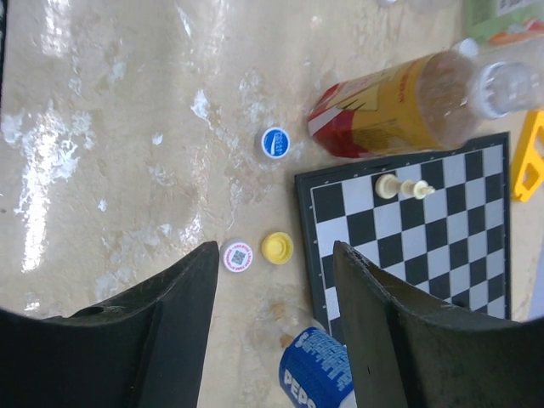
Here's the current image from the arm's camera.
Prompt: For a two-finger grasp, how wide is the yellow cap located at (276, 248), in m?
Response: 0.031 meters.

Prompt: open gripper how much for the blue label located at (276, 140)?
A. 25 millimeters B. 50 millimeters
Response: A.

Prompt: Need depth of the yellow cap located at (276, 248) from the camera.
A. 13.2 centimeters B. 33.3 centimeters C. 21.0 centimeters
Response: B.

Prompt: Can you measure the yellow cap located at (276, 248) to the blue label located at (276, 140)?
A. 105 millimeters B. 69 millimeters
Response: A.

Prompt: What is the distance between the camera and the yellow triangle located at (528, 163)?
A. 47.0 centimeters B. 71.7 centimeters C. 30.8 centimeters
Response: A.

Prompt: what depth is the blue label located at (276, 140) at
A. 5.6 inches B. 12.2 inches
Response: B.

